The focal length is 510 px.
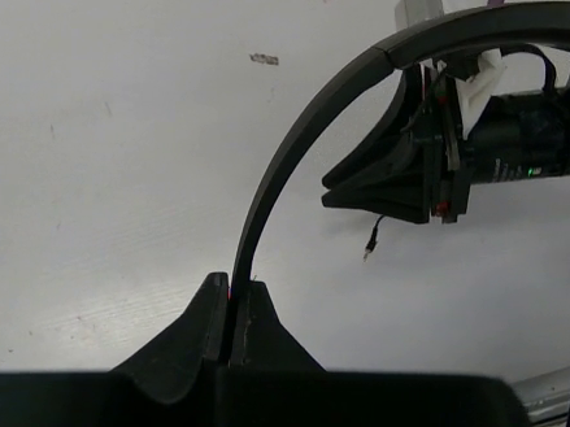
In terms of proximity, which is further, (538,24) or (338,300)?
(338,300)

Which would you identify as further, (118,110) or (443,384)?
(118,110)

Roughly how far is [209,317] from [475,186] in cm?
46.3

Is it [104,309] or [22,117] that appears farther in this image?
[22,117]

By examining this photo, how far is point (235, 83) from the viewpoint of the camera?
542 mm

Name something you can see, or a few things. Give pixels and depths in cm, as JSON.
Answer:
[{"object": "thin black headband", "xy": [297, 135], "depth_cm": 11.5}]

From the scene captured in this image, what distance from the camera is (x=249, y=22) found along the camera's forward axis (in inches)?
21.91

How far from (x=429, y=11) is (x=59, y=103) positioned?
1.369 feet

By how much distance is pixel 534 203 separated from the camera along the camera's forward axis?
518mm

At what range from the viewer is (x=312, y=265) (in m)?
0.50

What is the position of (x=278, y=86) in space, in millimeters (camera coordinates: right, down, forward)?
(-7, -133, 542)

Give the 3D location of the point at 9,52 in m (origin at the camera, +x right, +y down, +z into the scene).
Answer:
(-0.303, -0.177, 0.549)

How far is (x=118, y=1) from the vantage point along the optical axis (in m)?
0.56

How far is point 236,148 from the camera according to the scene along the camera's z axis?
0.53m

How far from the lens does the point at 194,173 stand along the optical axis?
1.714 ft

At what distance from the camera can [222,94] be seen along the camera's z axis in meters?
0.54

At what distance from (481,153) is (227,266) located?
0.889ft

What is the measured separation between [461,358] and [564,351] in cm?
9.7
